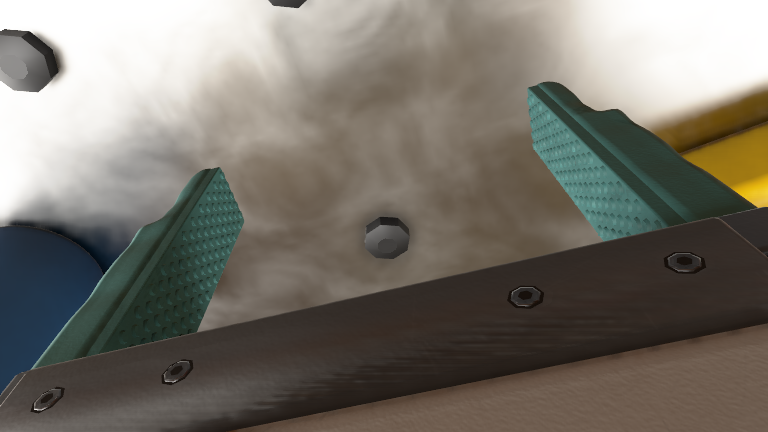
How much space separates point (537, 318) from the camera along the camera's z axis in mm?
64

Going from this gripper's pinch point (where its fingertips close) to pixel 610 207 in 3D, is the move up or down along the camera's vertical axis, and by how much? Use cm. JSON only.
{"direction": "down", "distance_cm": 1.9}

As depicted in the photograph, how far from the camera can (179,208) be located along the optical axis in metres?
0.157

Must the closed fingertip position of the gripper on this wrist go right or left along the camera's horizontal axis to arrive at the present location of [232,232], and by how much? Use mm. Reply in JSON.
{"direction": "left", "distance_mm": 51}

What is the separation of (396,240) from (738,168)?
179mm

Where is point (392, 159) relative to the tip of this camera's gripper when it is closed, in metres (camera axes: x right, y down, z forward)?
(0.007, -0.010, 0.094)

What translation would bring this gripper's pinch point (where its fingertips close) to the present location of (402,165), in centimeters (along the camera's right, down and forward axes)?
(1.3, -0.7, 9.7)

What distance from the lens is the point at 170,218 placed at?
15.1 cm

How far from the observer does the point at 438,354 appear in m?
0.063

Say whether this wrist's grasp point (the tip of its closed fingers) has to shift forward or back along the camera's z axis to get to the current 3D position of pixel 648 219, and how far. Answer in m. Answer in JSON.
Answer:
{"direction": "back", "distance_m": 0.086}

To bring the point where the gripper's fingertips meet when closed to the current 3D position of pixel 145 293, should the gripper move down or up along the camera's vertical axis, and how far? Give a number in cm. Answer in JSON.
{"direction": "down", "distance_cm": 4.0}

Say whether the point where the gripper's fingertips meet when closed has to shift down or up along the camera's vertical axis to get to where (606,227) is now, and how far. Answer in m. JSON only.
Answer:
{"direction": "down", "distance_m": 0.024}

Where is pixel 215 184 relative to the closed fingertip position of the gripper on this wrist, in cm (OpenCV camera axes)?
(-5.5, 1.0, -1.0)

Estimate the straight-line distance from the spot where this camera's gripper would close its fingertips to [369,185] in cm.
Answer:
10.4

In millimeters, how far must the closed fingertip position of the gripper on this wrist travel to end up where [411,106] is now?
85

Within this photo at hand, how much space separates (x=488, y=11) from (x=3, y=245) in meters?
0.279

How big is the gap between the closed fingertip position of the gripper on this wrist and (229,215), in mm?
57

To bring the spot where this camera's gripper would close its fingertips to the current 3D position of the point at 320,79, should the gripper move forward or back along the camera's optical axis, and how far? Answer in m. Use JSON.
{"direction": "forward", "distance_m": 0.065}

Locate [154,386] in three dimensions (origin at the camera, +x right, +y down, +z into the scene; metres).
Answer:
(-0.032, 0.024, 0.072)

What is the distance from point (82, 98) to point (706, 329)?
275 mm
